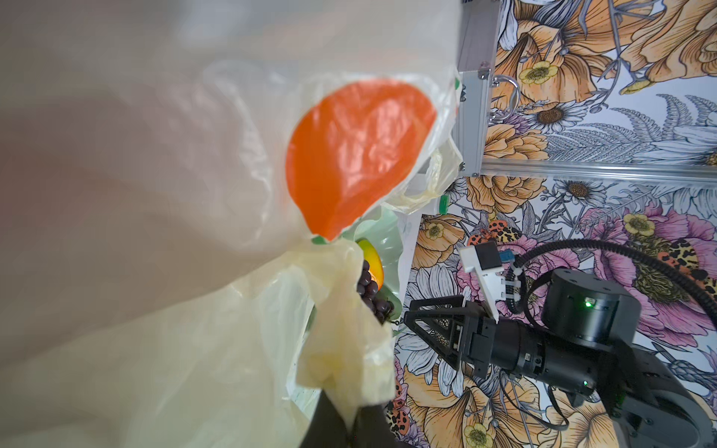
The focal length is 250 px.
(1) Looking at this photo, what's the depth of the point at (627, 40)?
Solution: 44.7 cm.
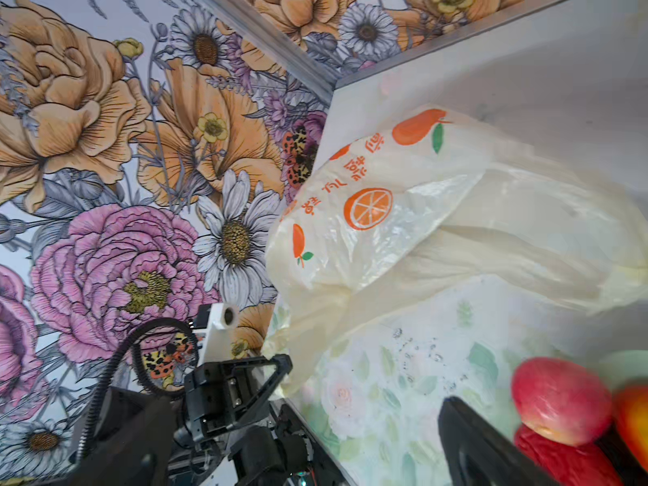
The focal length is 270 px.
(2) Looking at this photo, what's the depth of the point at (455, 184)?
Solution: 27.9 cm.
